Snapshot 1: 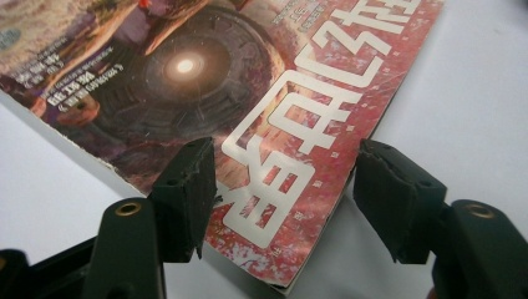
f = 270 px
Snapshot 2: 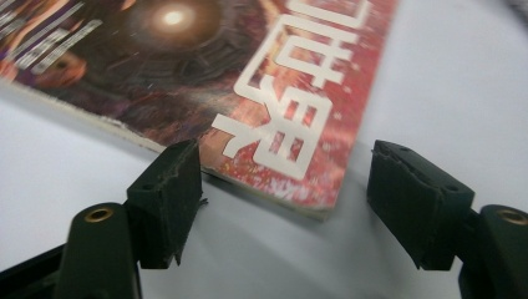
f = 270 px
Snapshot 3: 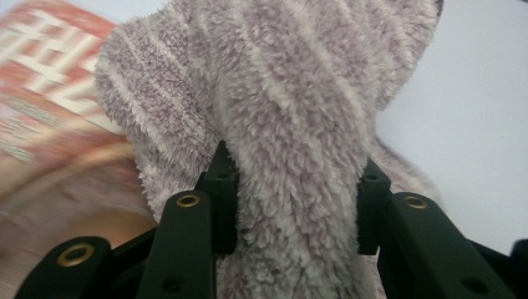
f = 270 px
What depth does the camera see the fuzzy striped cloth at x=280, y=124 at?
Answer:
Approximately 7.8 cm.
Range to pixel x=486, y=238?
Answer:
Approximately 13.0 cm.
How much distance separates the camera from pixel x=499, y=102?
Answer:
Approximately 17.1 cm.
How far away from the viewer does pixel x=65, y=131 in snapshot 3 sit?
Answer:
Approximately 11.5 cm.
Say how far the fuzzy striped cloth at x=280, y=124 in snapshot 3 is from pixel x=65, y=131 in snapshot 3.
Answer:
Approximately 9.7 cm.
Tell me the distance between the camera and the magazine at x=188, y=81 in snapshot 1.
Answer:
Approximately 13.2 cm.
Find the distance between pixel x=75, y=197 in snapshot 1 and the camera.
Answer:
Approximately 12.1 cm.
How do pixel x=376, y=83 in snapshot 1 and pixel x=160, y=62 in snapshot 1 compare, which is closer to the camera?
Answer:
Pixel x=376, y=83 in snapshot 1.
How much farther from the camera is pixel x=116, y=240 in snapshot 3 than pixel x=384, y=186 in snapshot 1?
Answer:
2.3 cm.
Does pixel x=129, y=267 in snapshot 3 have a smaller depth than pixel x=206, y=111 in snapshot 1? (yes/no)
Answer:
Yes.
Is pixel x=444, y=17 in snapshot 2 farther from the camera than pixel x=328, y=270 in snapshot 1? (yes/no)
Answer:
Yes.
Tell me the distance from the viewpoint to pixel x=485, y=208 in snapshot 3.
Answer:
Approximately 13.7 cm.
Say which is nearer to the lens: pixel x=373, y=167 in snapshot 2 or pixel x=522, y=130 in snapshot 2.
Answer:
Pixel x=373, y=167 in snapshot 2.
